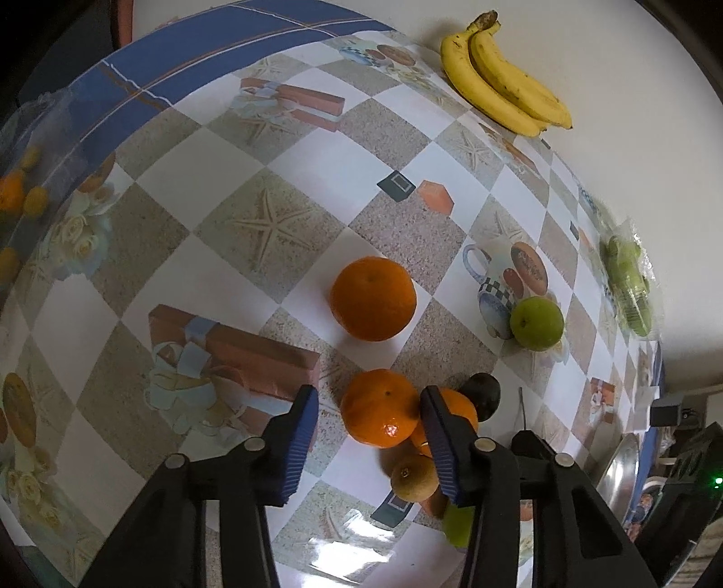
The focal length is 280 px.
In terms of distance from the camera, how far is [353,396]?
115 mm

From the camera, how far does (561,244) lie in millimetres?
232

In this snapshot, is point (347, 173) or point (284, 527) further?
point (347, 173)

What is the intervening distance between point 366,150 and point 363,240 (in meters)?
0.073

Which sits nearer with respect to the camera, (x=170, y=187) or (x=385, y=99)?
(x=170, y=187)

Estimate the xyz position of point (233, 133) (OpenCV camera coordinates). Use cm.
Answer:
(-8.9, -12.4, 13.9)

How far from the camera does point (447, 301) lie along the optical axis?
16.8 centimetres

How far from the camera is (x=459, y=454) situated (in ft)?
0.239

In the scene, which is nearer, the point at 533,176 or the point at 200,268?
the point at 200,268

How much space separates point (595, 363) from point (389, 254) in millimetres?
261

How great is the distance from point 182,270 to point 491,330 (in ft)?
0.630

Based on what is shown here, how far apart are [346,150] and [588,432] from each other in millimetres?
345

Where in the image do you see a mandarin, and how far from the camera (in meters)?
(378, 407), 0.111 meters

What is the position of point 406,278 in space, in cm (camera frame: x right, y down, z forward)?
(1.8, -1.8, 12.5)

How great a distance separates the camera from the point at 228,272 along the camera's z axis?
0.416 feet

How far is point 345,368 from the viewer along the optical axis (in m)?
0.139

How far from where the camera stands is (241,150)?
139 mm

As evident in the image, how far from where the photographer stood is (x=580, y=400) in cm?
20.6
